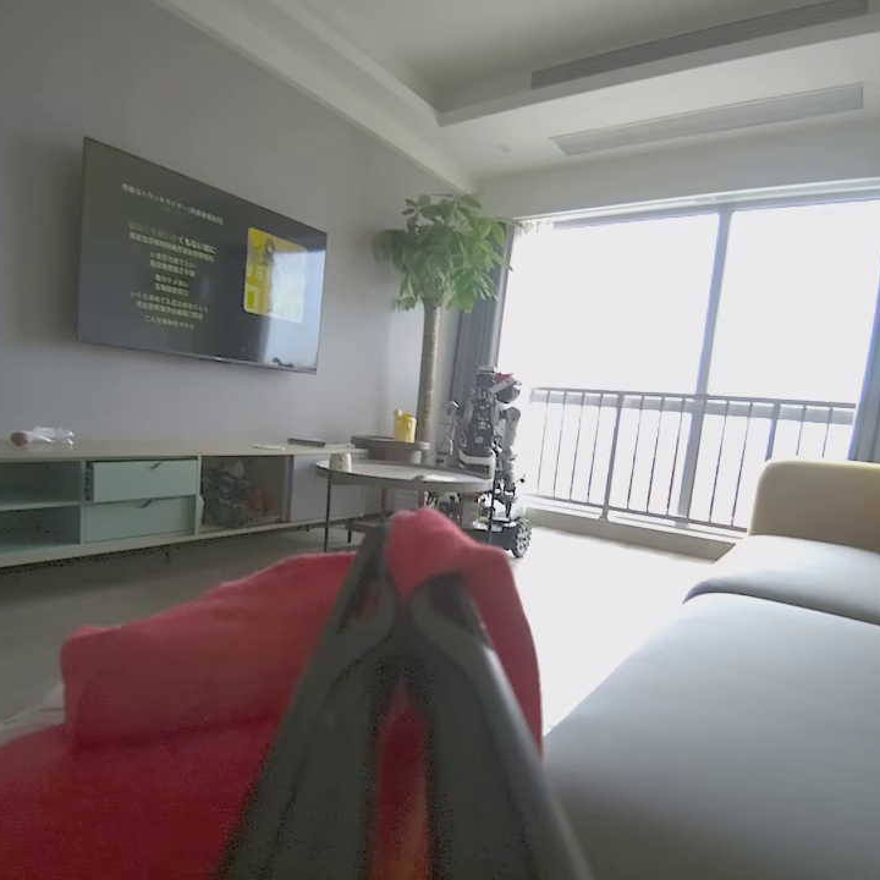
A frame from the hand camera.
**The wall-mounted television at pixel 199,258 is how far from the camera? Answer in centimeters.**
~259.7 cm

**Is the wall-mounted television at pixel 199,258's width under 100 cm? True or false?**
true

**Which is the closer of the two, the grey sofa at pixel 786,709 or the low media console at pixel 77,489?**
the grey sofa

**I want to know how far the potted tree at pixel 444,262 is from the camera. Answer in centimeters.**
~350.8 cm

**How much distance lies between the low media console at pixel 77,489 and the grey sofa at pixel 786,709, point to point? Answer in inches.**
~80.4 in

